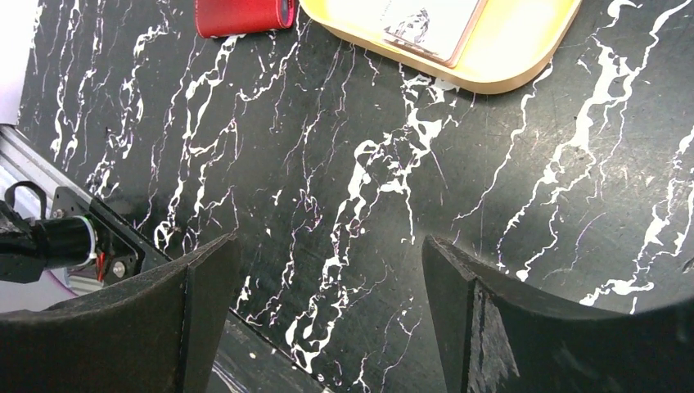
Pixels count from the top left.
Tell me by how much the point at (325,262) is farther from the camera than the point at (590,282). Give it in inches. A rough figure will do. 3 inches.
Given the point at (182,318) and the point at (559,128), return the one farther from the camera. The point at (559,128).
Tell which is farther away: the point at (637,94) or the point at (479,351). The point at (637,94).
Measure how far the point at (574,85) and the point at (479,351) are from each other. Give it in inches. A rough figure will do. 8 inches.
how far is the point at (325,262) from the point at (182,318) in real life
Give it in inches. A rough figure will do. 9 inches.
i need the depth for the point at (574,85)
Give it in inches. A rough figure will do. 9 inches.
